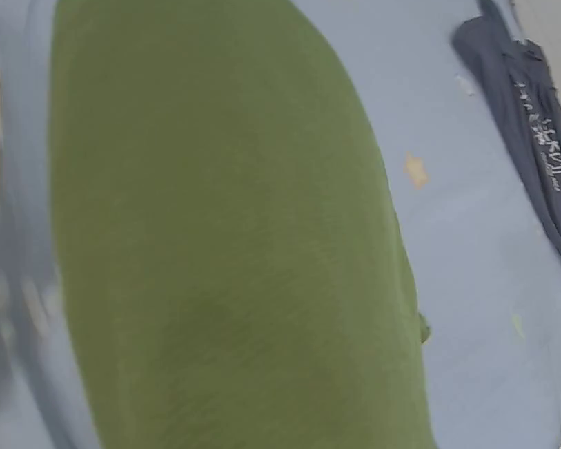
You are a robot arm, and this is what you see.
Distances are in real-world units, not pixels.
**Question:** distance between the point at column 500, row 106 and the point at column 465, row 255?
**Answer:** 11.9 in

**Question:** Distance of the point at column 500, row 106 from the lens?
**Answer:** 19.3 in

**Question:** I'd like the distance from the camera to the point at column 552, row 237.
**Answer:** 18.8 in

